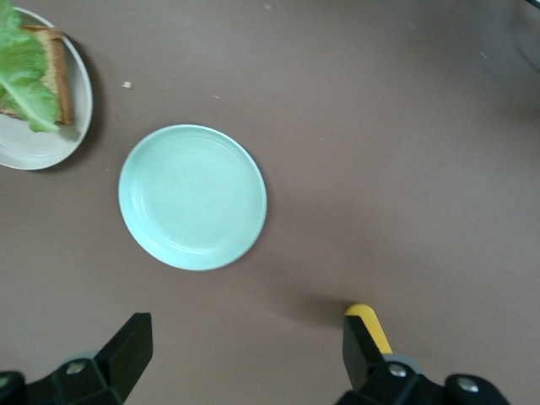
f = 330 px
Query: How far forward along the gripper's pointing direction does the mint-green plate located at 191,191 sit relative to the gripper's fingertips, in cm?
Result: 29.7 centimetres
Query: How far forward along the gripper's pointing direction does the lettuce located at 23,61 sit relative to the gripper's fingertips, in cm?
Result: 24.4 centimetres
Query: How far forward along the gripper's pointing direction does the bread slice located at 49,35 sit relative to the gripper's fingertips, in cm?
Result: 25.5 centimetres
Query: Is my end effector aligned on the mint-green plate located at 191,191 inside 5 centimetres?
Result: no
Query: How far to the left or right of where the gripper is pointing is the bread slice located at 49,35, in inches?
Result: left: 10.0 inches
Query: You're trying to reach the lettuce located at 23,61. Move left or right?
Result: left
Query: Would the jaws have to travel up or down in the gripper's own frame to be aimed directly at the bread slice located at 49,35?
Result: up
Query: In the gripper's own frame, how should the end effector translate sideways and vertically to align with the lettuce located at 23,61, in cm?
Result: left: 27.9 centimetres / up: 20.1 centimetres
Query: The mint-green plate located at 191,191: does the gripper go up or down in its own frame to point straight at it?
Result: up
